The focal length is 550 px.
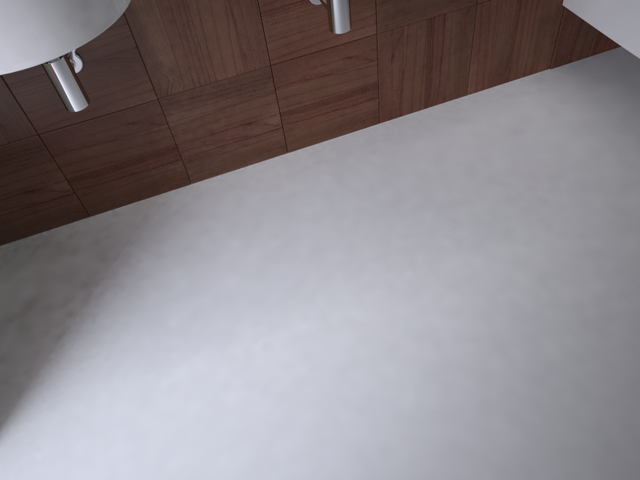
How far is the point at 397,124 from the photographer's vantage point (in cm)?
179

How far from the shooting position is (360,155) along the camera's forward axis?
1.72m

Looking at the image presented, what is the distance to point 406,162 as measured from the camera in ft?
5.51

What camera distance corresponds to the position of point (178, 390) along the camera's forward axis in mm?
1275

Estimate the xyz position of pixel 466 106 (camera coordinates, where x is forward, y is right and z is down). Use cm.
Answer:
(182, 48, -44)

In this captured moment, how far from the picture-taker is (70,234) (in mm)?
1632

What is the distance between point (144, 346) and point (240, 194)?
539mm

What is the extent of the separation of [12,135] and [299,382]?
3.12 ft

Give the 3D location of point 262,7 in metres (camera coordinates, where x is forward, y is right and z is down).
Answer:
(1.39, -0.14, -0.58)

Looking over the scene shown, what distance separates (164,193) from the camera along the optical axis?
1702 millimetres

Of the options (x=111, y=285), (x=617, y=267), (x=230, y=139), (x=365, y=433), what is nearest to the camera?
(x=365, y=433)

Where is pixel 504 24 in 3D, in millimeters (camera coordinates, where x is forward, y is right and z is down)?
(1690, 561, -659)

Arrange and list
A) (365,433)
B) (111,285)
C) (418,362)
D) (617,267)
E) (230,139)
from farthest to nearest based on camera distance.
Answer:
(230,139) > (111,285) > (617,267) > (418,362) > (365,433)

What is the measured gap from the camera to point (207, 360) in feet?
4.32

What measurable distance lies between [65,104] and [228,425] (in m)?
0.79

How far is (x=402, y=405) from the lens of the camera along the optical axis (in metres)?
1.20

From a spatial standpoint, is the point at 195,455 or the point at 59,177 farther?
the point at 59,177

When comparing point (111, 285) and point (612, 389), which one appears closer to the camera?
point (612, 389)

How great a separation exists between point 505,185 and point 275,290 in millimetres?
718

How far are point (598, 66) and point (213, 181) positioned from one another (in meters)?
1.35

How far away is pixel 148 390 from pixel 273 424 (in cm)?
31

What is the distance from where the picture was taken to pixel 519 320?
1298 millimetres

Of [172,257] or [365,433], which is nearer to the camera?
[365,433]
